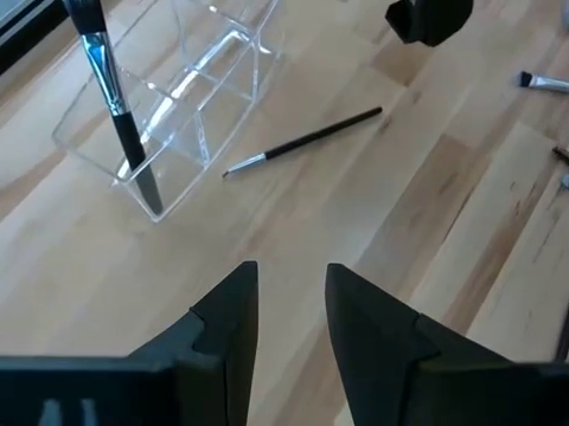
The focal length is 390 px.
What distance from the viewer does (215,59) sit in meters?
0.321

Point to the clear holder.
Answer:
(172, 101)

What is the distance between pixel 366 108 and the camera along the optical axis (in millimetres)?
318

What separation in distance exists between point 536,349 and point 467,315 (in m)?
0.050

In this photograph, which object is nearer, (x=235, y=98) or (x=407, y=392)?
(x=407, y=392)

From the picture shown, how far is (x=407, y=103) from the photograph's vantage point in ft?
1.058

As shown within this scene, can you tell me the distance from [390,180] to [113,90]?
0.666 feet

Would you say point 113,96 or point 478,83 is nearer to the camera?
point 113,96

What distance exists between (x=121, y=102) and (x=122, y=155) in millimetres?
73

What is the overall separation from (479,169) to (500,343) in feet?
0.426

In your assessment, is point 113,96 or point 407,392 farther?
point 113,96

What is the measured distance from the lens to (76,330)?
244 mm

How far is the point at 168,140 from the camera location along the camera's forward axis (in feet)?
0.965

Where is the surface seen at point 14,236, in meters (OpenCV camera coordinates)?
(-0.192, 0.016, 0.260)

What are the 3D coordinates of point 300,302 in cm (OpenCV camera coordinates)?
(1.0, 6.1, 26.4)

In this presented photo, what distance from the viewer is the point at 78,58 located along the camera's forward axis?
312mm

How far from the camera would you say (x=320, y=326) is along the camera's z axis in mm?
260

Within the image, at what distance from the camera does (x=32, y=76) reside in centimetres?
30.2
